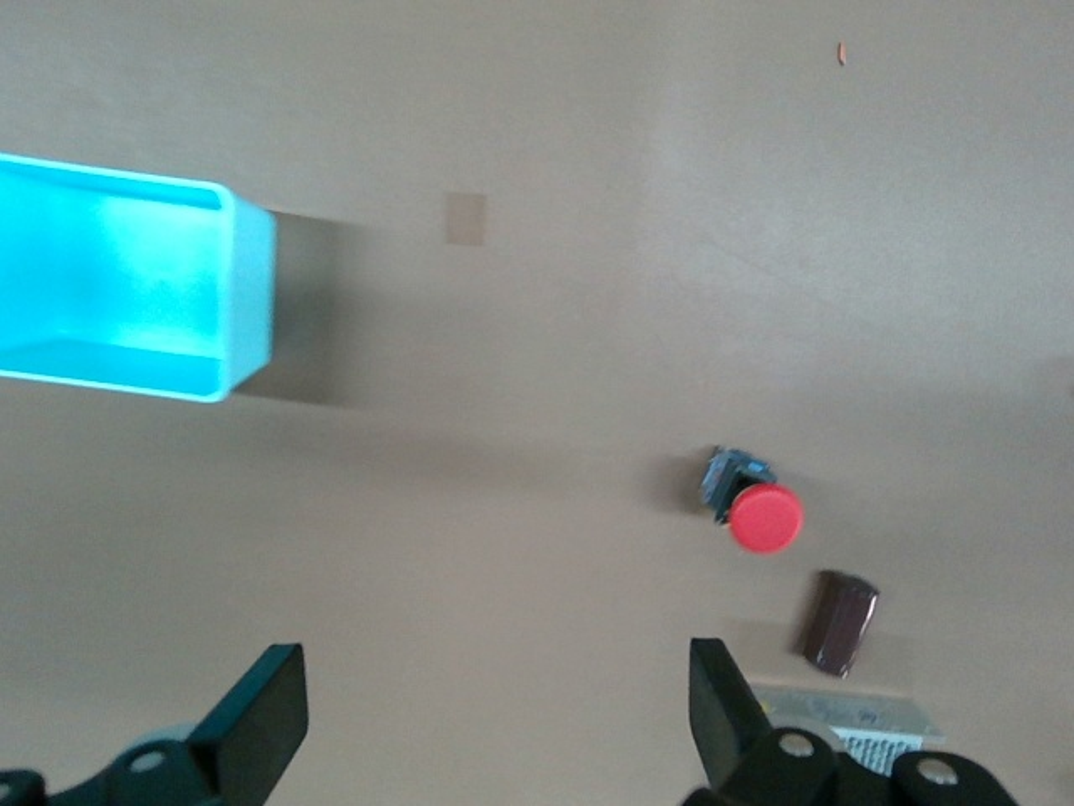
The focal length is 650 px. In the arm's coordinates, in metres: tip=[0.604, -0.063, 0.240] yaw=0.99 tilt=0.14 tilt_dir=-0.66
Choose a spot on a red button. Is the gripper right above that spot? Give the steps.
Red button: at (766, 519)
Spot straight below the gripper: (530, 420)
Gap right in the image ≈ 0.126 m
Gap up in the image ≈ -0.037 m
Image right, in the arm's axes = (cos(yaw), sin(yaw)) = (cos(0.99), sin(0.99)) = (0.549, 0.836)
Image up, in the arm's axes = (-sin(yaw), cos(yaw)) = (-0.836, 0.549)
Move = gap right × image right + gap up × image up = 0.126 × (0.549, 0.836) + (-0.037) × (-0.836, 0.549) = (0.100, 0.085) m
Goal = tip + move = (0.604, -0.063) + (0.100, 0.085) = (0.704, 0.022) m
Distance to move = √(0.100² + 0.085²) = 0.131 m
Lined up (within 0.02 m)? 0.131 ≥ 0.02, so no
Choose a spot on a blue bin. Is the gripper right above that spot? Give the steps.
Blue bin: at (136, 276)
Spot straight below the gripper: (530, 420)
Gap right in the image ≈ -0.236 m
Gap up in the image ≈ 0.093 m
Image right, in the arm's axes = (cos(yaw), sin(yaw)) = (cos(0.99), sin(0.99)) = (0.549, 0.836)
Image up, in the arm's axes = (-sin(yaw), cos(yaw)) = (-0.836, 0.549)
Move = gap right × image right + gap up × image up = -0.236 × (0.549, 0.836) + 0.093 × (-0.836, 0.549) = (-0.207, -0.146) m
Goal = tip + move = (0.604, -0.063) + (-0.207, -0.146) = (0.397, -0.209) m
Distance to move = √((-0.207)² + (-0.146)²) = 0.253 m
Lined up (within 0.02 m)? 0.253 ≥ 0.02, so no
